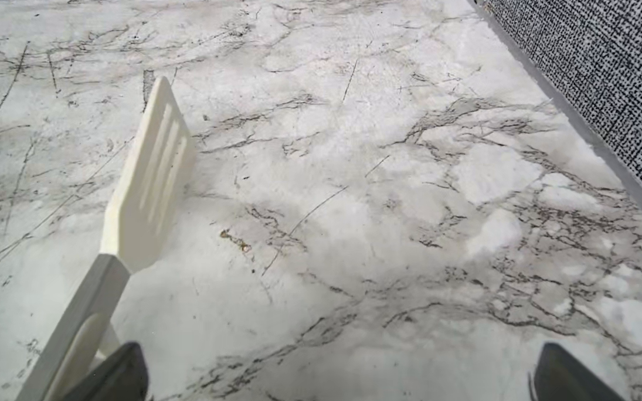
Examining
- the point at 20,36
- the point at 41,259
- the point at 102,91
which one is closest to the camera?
the point at 41,259

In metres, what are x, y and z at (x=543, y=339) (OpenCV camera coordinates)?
(0.100, 0.057, 0.180)

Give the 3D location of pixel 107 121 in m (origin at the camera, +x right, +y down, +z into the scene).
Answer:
(-0.138, -0.049, 0.261)

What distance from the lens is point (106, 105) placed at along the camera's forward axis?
10.63 inches

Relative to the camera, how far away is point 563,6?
329 mm

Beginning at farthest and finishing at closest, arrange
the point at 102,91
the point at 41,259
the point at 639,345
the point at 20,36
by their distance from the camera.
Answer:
the point at 20,36, the point at 102,91, the point at 41,259, the point at 639,345

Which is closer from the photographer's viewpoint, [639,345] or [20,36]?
[639,345]

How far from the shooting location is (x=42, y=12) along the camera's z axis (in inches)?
13.39

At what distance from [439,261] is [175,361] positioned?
0.127 metres

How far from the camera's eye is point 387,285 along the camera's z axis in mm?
195

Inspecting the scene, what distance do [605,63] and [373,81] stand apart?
0.198m

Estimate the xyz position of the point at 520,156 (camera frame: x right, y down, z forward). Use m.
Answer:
(0.127, -0.027, 0.242)

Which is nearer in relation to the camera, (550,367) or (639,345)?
(550,367)

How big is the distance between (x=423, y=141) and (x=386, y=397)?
0.142 meters

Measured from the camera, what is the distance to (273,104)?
0.272m

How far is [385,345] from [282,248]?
66mm

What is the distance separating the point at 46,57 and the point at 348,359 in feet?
0.993

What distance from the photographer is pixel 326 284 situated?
0.644 feet

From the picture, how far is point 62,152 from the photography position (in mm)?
246

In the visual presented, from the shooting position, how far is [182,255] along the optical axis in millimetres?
206

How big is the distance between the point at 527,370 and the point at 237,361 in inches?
4.83

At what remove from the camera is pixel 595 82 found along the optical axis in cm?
31.4

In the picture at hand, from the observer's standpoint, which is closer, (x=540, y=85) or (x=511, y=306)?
(x=511, y=306)
